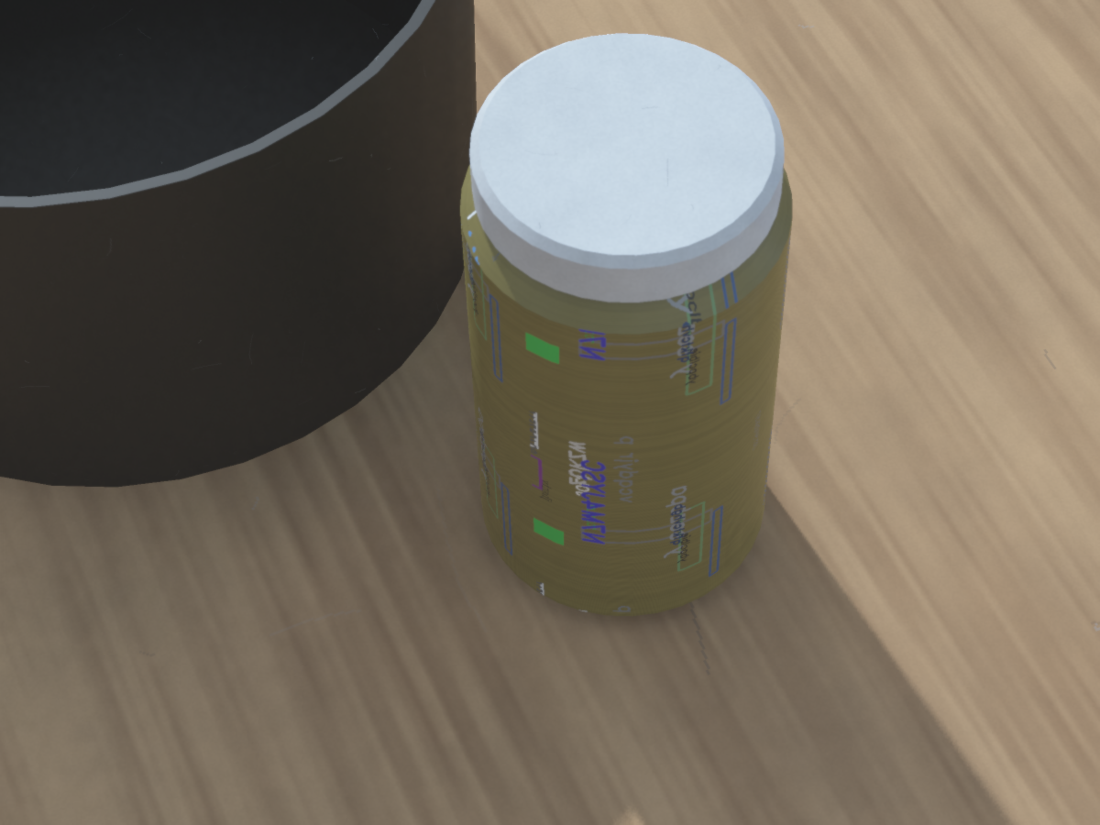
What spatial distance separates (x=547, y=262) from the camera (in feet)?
1.64

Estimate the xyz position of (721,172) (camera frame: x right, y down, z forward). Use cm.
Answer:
(3.6, -5.0, 50.7)

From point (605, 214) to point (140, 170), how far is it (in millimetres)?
231

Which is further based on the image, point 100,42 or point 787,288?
point 100,42

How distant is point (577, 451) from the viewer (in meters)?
0.55

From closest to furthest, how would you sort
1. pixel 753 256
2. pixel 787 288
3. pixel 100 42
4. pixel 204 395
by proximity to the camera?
pixel 753 256 → pixel 204 395 → pixel 787 288 → pixel 100 42

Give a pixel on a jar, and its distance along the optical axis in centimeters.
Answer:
[625, 317], 50.7 centimeters

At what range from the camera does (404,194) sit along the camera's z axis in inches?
23.79

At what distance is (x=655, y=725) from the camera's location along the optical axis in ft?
1.93

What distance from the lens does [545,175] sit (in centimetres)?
50.7

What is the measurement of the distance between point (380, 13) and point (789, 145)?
0.418 feet

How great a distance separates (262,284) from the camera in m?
0.58

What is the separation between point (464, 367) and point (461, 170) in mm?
53

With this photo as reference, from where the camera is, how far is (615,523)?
567mm

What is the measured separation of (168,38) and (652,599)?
244 mm

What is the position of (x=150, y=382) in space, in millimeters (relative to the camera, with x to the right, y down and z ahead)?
(-98, -7, 597)

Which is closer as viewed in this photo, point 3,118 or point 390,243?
point 390,243

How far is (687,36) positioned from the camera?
0.72 metres
